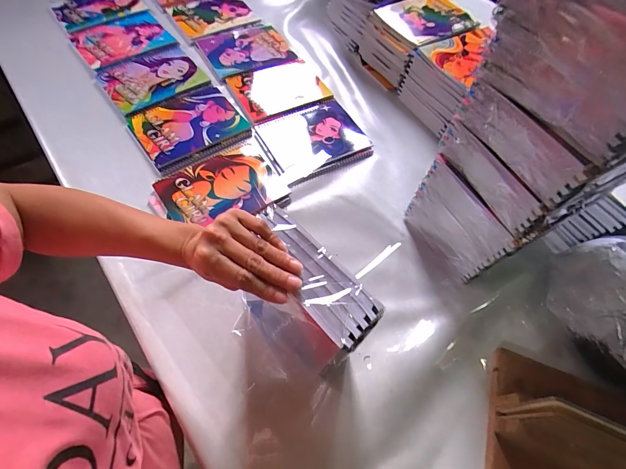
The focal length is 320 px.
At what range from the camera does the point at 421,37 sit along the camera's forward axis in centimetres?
68.5

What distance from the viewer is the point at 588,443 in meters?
0.353

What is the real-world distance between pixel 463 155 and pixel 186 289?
0.437 m

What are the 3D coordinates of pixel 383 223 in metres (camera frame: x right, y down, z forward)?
(0.124, -0.020, 0.573)

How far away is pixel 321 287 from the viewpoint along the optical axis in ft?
0.993

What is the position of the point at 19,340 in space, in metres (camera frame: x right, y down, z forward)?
(-0.180, 0.065, 0.197)

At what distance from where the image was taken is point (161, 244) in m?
0.327

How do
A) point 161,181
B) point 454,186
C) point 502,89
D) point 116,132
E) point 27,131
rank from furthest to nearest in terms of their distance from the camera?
point 27,131
point 116,132
point 161,181
point 454,186
point 502,89

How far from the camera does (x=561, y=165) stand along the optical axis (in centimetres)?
31.4

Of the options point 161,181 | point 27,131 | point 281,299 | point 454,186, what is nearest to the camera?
point 281,299

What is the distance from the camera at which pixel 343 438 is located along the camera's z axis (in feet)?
1.350

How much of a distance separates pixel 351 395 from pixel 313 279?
219mm

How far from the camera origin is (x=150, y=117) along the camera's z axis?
632 millimetres

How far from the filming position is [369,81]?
760mm

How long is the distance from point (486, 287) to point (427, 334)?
5.32 inches

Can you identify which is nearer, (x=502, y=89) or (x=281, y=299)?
(x=281, y=299)

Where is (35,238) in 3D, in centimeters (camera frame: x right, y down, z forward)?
(-28.2, 0.4, 32.7)

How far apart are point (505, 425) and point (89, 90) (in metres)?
0.923

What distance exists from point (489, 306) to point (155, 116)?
69.2 cm

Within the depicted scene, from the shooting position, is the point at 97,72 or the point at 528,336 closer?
the point at 528,336

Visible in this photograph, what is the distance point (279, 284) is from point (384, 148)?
0.458 metres

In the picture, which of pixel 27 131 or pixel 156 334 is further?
pixel 27 131

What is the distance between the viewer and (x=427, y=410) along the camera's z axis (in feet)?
1.402
